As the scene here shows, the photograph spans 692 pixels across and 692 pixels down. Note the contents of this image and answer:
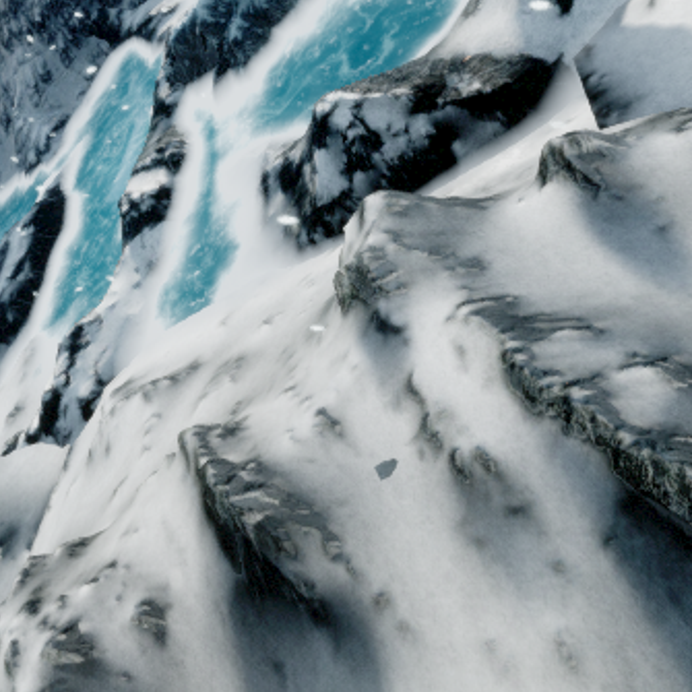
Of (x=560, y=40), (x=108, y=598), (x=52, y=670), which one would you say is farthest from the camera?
(x=560, y=40)

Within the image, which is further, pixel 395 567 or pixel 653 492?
pixel 395 567

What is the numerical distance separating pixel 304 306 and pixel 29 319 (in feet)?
16.8

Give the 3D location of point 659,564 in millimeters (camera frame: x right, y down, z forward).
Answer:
(832, 586, 1952)

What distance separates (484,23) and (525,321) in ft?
9.05

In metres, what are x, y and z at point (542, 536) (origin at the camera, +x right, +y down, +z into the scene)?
(0.59, 0.58, 2.17)

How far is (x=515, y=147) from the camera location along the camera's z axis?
3990mm

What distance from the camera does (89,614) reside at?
2.95 m

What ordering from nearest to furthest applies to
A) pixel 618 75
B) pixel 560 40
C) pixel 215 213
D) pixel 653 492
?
pixel 653 492 → pixel 618 75 → pixel 560 40 → pixel 215 213

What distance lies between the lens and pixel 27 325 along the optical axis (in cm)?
772

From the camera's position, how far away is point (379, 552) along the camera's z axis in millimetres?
2496

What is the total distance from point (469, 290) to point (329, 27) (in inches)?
187

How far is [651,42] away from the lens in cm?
350

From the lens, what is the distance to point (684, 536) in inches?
75.0

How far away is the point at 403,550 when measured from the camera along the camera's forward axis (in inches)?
96.8

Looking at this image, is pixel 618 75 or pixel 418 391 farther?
pixel 618 75

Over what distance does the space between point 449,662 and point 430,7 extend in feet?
16.7

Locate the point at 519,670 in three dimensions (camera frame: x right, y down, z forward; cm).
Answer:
(50, 96, 210)

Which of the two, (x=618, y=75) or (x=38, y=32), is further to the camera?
(x=38, y=32)

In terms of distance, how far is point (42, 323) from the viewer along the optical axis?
7.70m

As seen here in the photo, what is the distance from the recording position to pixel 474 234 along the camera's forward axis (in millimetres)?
2912

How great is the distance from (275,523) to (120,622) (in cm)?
94

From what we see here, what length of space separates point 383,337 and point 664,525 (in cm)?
122
